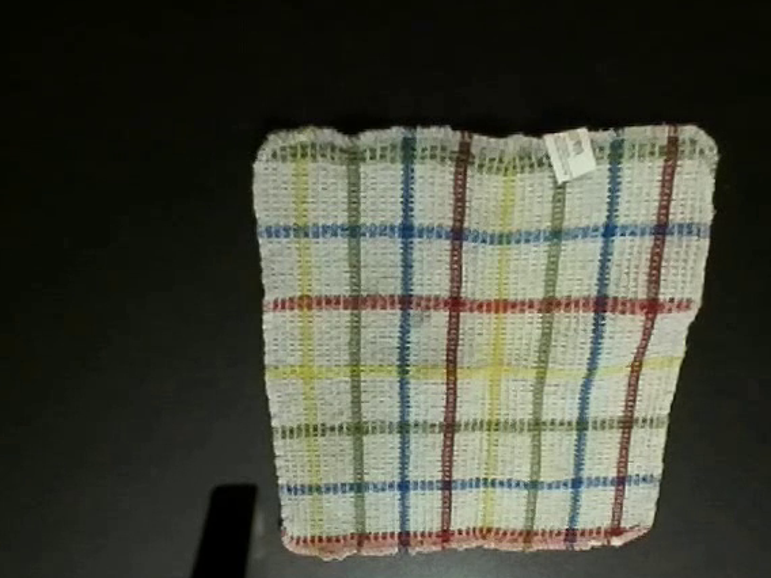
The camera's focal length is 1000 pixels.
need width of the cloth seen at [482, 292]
25 cm
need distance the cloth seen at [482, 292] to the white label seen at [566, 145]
9 cm
